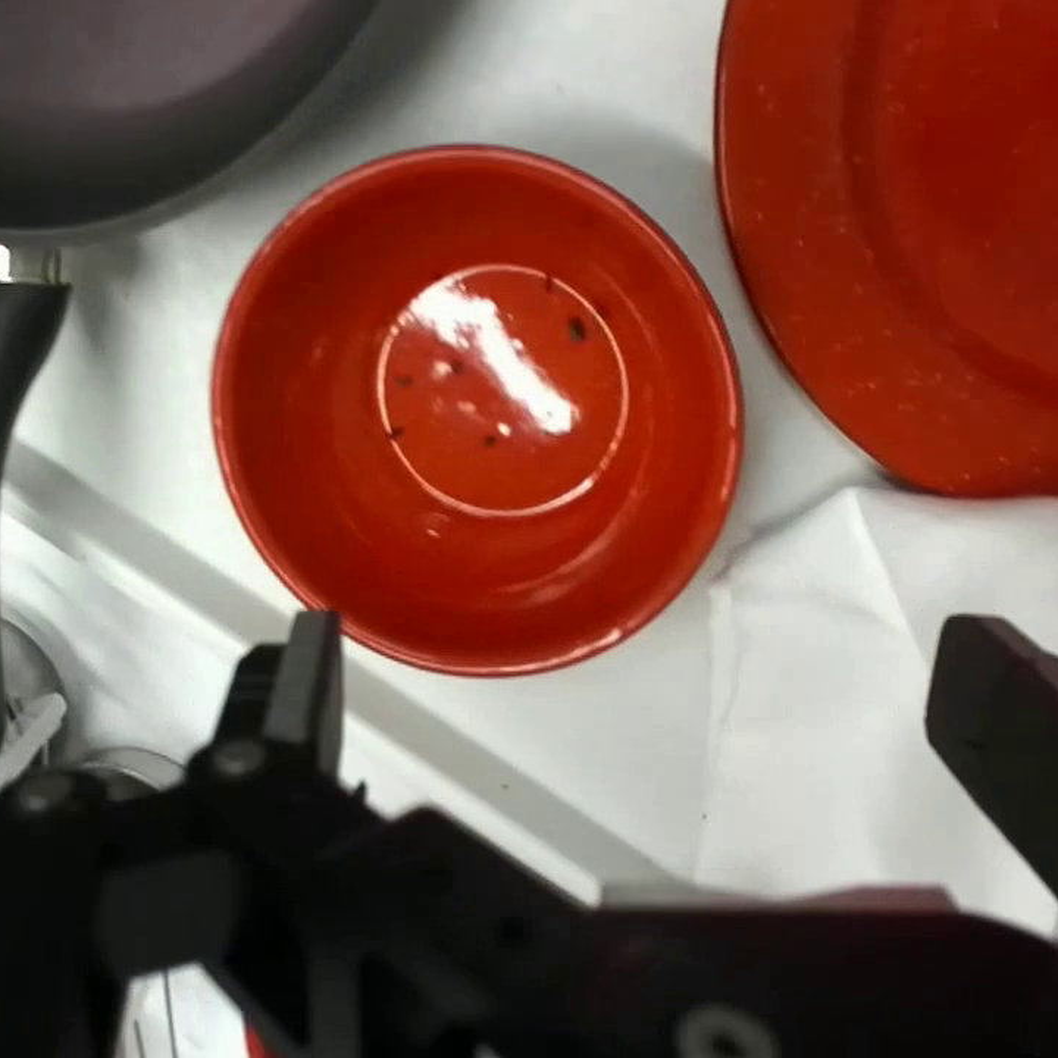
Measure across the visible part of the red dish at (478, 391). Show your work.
Real size ≈ 16.5 cm
Edge pixels: (257, 256), (698, 564)
Size in pixels = √((698 - 257)² + (564 - 256)²) = 538 px
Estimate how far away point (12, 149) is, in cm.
38.7
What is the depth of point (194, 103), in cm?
37.5
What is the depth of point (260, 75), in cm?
36.1
